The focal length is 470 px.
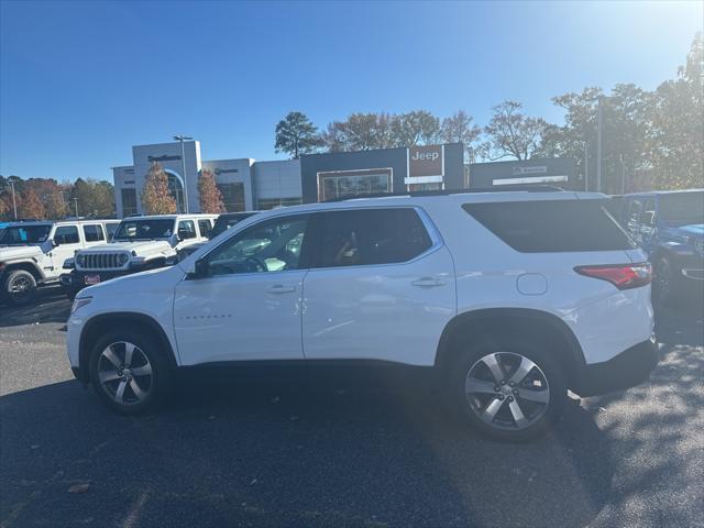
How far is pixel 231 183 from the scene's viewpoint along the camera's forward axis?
42000 millimetres

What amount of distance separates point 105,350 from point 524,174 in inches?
1249

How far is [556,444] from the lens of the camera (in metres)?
3.50

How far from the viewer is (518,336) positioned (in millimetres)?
3482

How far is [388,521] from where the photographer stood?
272 cm

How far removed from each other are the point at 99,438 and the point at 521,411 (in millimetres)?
3353

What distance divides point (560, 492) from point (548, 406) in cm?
65

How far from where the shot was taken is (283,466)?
11.0 feet

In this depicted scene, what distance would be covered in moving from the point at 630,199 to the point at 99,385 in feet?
35.1

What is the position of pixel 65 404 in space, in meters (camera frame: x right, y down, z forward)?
(-2.81, 1.37, 4.64)

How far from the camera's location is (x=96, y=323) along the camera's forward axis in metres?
4.16

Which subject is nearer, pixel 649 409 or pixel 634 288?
pixel 634 288

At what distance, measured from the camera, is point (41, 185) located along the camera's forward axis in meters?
78.4

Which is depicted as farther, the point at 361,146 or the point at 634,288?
the point at 361,146

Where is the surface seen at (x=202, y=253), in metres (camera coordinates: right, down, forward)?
(-1.25, -0.09, 3.96)

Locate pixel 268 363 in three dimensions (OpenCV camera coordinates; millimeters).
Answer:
(-672, 805, 3830)

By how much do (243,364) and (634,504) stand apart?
2834 mm

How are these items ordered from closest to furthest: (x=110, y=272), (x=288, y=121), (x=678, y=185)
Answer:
(x=110, y=272), (x=678, y=185), (x=288, y=121)

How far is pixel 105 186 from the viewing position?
71.9 meters

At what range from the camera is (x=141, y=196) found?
3653 centimetres

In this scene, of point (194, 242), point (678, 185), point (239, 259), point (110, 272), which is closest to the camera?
point (239, 259)

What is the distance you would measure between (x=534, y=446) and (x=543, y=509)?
0.76 m
